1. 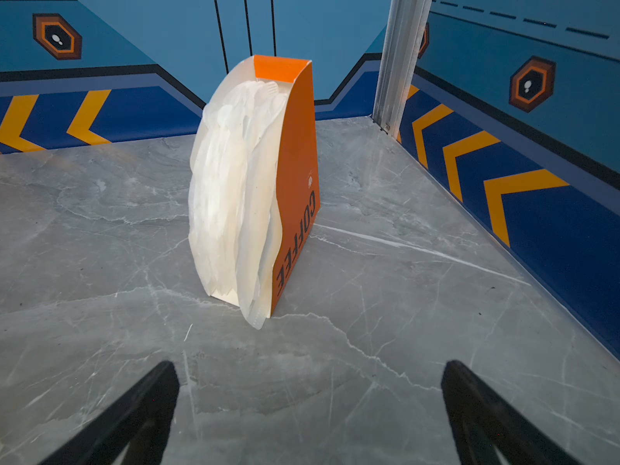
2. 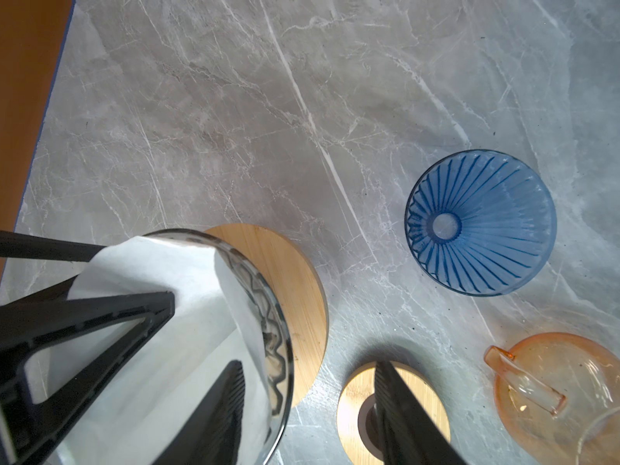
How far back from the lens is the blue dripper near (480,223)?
around 222 mm
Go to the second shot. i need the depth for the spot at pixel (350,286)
around 276 mm
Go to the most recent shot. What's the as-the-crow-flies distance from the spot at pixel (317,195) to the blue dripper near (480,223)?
around 155 mm
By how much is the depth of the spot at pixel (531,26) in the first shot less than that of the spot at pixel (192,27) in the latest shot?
77 mm
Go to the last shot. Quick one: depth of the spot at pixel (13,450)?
around 94 mm
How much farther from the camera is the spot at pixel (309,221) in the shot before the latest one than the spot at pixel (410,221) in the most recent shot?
51 mm
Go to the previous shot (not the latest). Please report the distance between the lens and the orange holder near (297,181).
around 195 mm
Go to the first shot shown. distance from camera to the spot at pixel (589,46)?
around 209 mm
